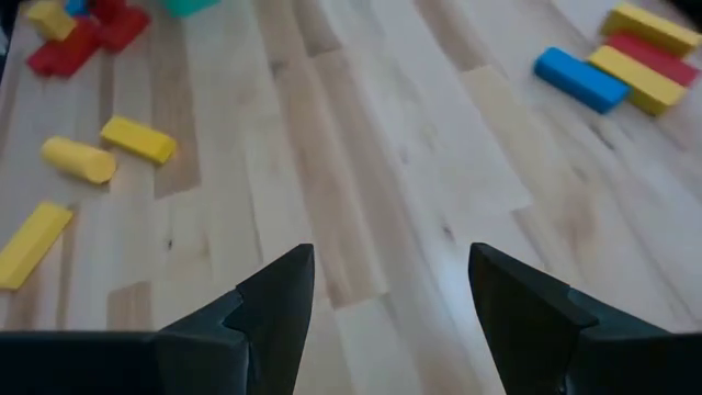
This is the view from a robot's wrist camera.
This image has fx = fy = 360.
The red block located at (661,61) and the blue block located at (590,86) sit about 68mm from each other.
Edge to edge, the blue block located at (590,86) spans 30mm.
From where the picture was taken, the blue block located at (590,86) is about 304mm away.
Judging from the image, the blue block located at (590,86) is about 77mm long.
